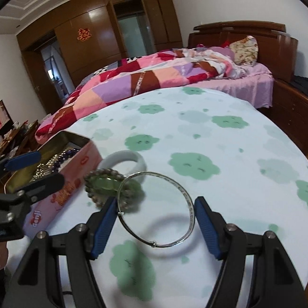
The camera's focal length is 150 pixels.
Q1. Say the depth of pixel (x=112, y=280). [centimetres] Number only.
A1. 10.0

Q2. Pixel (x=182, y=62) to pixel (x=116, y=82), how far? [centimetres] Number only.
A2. 54.0

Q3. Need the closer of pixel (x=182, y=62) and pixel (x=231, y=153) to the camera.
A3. pixel (x=231, y=153)

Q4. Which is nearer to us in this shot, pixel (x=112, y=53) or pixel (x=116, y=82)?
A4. pixel (x=116, y=82)

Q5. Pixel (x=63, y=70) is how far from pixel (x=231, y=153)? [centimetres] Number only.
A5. 522.6

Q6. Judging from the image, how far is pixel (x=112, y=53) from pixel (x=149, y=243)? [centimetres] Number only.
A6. 338.8

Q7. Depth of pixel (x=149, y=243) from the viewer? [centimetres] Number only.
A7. 11.1

